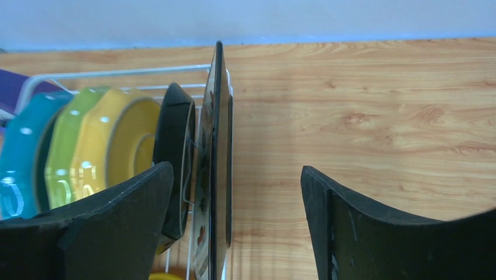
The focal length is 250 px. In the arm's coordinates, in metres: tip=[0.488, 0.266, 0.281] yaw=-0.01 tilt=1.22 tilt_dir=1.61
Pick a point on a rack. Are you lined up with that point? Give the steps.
Rack: at (33, 81)
Going straight down, the gripper lands at: (265, 205)
Error right in the image ≈ -0.332 m
Error up in the image ≈ 0.172 m
Image right, in the arm's axes = (cos(yaw), sin(yaw)) = (cos(-0.01), sin(-0.01)) = (1.000, -0.010)
Image up, in the arm's axes = (-sin(yaw), cos(yaw)) = (0.010, 1.000)
Move = error right * image right + error up * image up = -0.332 * (1.000, -0.010) + 0.172 * (0.010, 1.000) = (-0.330, 0.175) m
New position = tip + move = (0.488, 0.266) + (-0.330, 0.175) = (0.158, 0.441) m
Length of the move = sqrt((-0.330)^2 + 0.175^2) = 0.374 m
Lined up (within 0.02 m)? 0.374 >= 0.02, so no
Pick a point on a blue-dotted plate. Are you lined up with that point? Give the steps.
Blue-dotted plate: at (30, 128)
Going straight down, the gripper lands at: (265, 205)
Error right in the image ≈ -0.226 m
Error up in the image ≈ 0.062 m
Image right, in the arm's axes = (cos(yaw), sin(yaw)) = (cos(-0.01), sin(-0.01)) = (1.000, -0.010)
Image up, in the arm's axes = (-sin(yaw), cos(yaw)) = (0.010, 1.000)
Move = error right * image right + error up * image up = -0.226 * (1.000, -0.010) + 0.062 * (0.010, 1.000) = (-0.225, 0.064) m
New position = tip + move = (0.488, 0.266) + (-0.225, 0.064) = (0.263, 0.330) m
Length of the move = sqrt((-0.225)^2 + 0.064^2) = 0.234 m
Lined up (within 0.02 m)? 0.234 >= 0.02, so no
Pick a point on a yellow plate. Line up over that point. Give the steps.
Yellow plate: at (116, 141)
Going straight down, the gripper lands at: (265, 205)
Error right in the image ≈ -0.135 m
Error up in the image ≈ 0.049 m
Image right, in the arm's axes = (cos(yaw), sin(yaw)) = (cos(-0.01), sin(-0.01)) = (1.000, -0.010)
Image up, in the arm's axes = (-sin(yaw), cos(yaw)) = (0.010, 1.000)
Move = error right * image right + error up * image up = -0.135 * (1.000, -0.010) + 0.049 * (0.010, 1.000) = (-0.135, 0.050) m
New position = tip + move = (0.488, 0.266) + (-0.135, 0.050) = (0.353, 0.316) m
Length of the move = sqrt((-0.135)^2 + 0.050^2) = 0.144 m
Lined up to begin with (within 0.02 m)? 0.144 >= 0.02, so no
